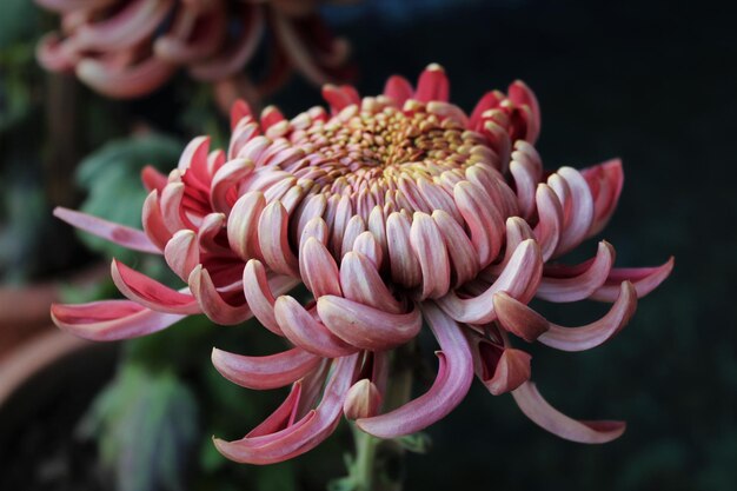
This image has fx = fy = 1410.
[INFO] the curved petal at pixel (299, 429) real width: 0.4 in
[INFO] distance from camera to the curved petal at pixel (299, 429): 10.6 in
